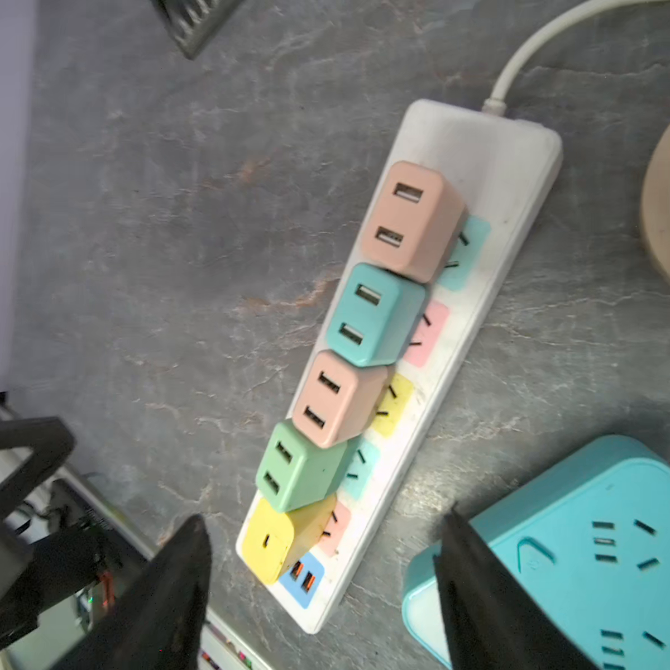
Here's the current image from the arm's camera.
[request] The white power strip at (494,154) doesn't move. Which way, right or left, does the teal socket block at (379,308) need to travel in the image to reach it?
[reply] right
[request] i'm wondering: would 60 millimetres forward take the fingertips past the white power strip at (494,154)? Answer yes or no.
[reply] no
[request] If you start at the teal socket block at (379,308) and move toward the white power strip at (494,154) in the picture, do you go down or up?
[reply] up
